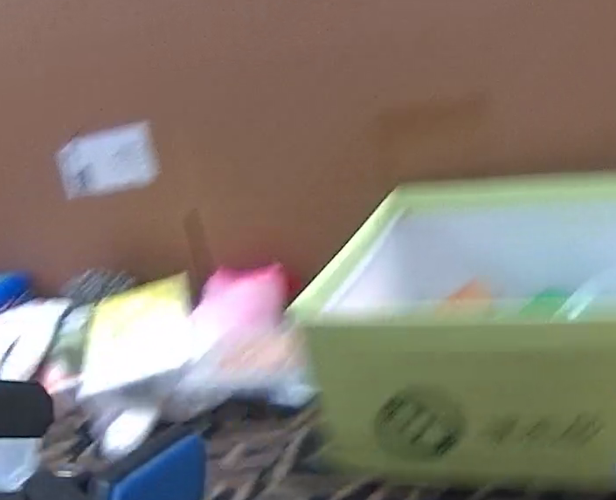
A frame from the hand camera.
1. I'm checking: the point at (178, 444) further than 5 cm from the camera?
yes
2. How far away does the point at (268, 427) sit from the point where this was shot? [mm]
346 mm
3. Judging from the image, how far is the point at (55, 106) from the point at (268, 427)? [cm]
28.7 cm
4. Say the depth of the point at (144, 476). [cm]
9.9 cm
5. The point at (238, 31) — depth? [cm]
39.9 cm
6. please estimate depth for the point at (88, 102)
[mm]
447 mm
